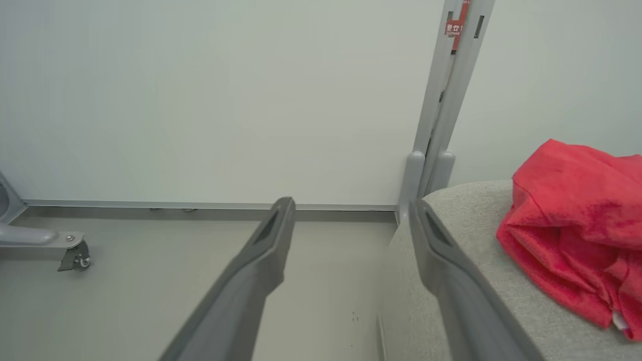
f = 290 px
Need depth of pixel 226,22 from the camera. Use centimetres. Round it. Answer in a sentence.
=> Pixel 226,22 appears at a camera distance of 48 centimetres.
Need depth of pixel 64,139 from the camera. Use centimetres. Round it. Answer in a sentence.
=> Pixel 64,139 appears at a camera distance of 61 centimetres.
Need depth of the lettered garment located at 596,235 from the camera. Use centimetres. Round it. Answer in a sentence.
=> The lettered garment located at 596,235 appears at a camera distance of 19 centimetres.
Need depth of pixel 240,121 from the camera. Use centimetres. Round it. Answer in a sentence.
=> Pixel 240,121 appears at a camera distance of 58 centimetres.
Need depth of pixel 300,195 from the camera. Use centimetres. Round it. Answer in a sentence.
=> Pixel 300,195 appears at a camera distance of 69 centimetres.
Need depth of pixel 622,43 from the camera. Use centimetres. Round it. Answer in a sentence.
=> Pixel 622,43 appears at a camera distance of 46 centimetres.
